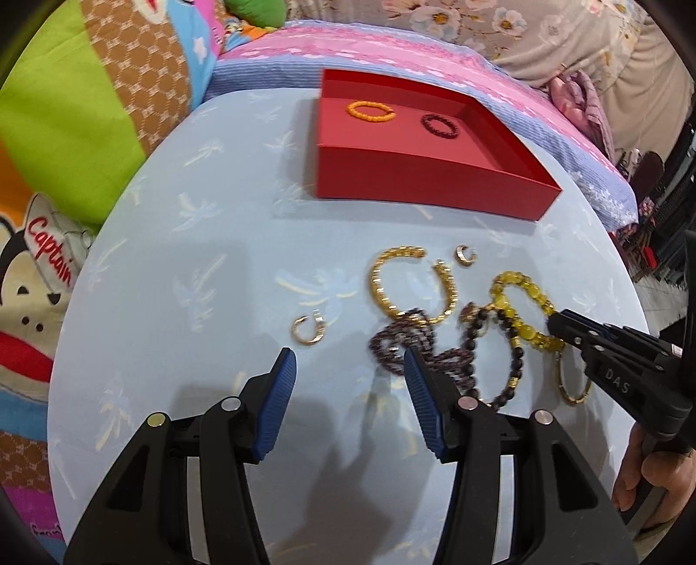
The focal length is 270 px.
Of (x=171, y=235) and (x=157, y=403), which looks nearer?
(x=157, y=403)

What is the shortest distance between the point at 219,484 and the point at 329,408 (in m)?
0.093

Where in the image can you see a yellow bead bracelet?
(518, 296)

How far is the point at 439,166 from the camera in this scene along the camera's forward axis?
0.180 metres

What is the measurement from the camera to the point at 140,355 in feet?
0.411

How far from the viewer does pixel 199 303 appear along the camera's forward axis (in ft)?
0.493

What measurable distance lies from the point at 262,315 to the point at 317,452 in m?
0.085

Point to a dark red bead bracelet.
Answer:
[440, 125]

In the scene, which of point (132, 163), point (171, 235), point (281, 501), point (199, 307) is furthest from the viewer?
point (132, 163)

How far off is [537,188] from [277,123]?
0.958ft

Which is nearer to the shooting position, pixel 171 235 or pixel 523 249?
pixel 171 235

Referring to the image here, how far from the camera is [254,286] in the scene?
0.530 ft

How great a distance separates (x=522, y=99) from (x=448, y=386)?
2.882 feet

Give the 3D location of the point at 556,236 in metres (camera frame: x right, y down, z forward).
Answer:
(0.238, -0.053, 0.235)

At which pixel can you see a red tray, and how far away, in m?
[418, 183], 0.196 m

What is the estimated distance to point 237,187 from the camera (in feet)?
0.674

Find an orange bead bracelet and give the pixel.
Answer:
(371, 112)

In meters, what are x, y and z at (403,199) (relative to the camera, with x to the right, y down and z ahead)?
(0.046, -0.069, 0.212)

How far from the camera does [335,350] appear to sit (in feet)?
0.487

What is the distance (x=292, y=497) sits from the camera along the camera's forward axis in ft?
0.337

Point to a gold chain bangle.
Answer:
(383, 278)

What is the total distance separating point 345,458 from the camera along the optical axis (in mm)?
118
